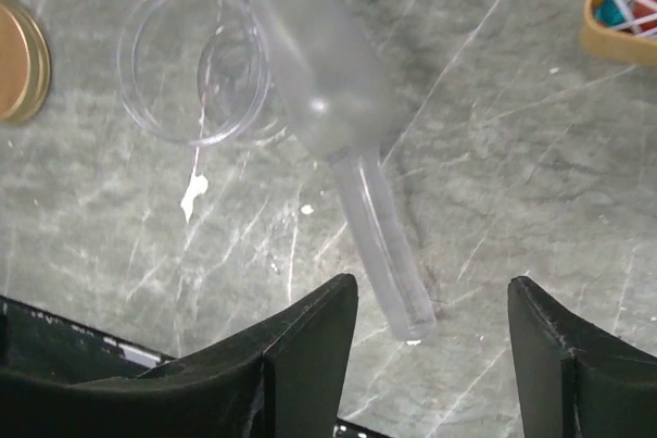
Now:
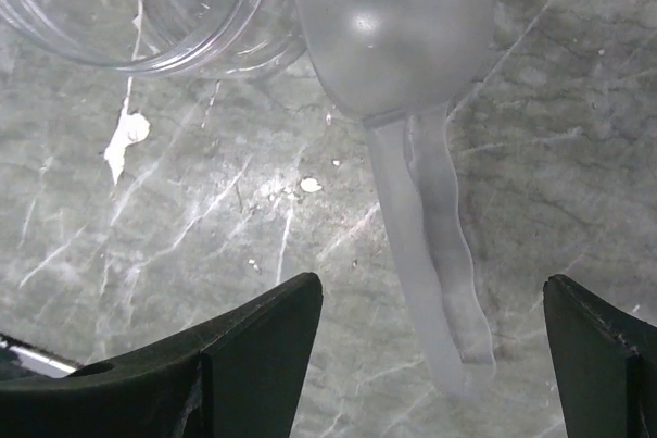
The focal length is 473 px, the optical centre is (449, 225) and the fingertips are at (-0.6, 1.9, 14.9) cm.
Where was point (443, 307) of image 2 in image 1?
[398, 284]
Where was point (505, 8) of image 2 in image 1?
[412, 87]
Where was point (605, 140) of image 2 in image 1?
[486, 159]
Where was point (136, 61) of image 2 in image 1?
[200, 140]
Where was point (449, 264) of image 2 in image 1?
[397, 253]
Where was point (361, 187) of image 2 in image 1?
[339, 207]
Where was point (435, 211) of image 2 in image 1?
[385, 217]
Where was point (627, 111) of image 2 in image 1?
[496, 139]
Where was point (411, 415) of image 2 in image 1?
[386, 370]
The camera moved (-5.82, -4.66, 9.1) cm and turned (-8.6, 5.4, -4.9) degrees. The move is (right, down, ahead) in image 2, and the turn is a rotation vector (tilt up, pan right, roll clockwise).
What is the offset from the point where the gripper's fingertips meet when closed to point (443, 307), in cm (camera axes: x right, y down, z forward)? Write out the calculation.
Same point in image 1: (398, 284)
Lens distortion: small
Without the rotation = (398, 284) rotated by (8.6, -5.4, 4.9) degrees = (351, 207)
Disparity in y = 207 - 307 = -100 px
Pixels from centre = 207 - 225 = -18 px
Depth = (focal length · move down - pixels from centre · move ahead) / disparity = (473 · (-4.66) - (-18) · 9.1) / (-100) = (-2204.18 - (-163.8)) / (-100) = -2040.38 / (-100) = 20.4 cm
Right of the camera = (x - centre x) · depth / focal length = (443 - 449) · 20.4 / 473 = -0.3 cm
Down from the camera = (y - centre y) · depth / focal length = (307 - 225) · 20.4 / 473 = 3.5 cm
Offset = (right, down, depth) - fingertips = (-0.3, 3.5, 20.4) - (-0.6, 1.9, 14.9) = (0.3, 1.6, 5.5) cm
Between the fingers? no
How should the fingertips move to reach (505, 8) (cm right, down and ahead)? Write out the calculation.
Same point in image 1: (412, 87)
Lens distortion: small
Without the rotation = (412, 87) rotated by (8.6, -5.4, 4.9) degrees = (379, -1)
Disparity in x = 379 - 505 = -126 px
Pixels from centre = 379 - 449 = -70 px
Depth = (focal length · move right - pixels from centre · move ahead) / disparity = (473 · (-5.82) - (-70) · 9.1) / (-126) = (-2752.86 - (-637)) / (-126) = -2115.86 / (-126) = 16.8 cm
Right of the camera = (x - centre x) · depth / focal length = (505 - 449) · 16.8 / 473 = 2.0 cm
Down from the camera = (y - centre y) · depth / focal length = (8 - 225) · 16.8 / 473 = -7.7 cm
Offset = (right, down, depth) - fingertips = (2.0, -7.7, 16.8) - (-0.6, 1.9, 14.9) = (2.6, -9.6, 1.9) cm
Between the fingers? no
